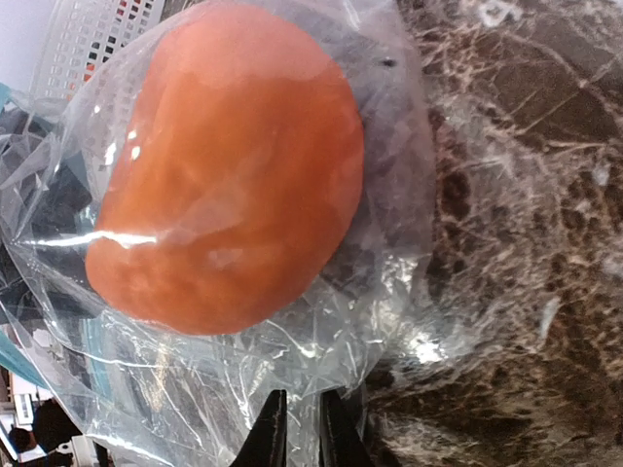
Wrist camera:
Centering the claw on the basket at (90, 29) means moving it 0.18 m left and 0.15 m up.
Looking down the gripper's axis, the fingertips are behind the basket by 0.20 m.
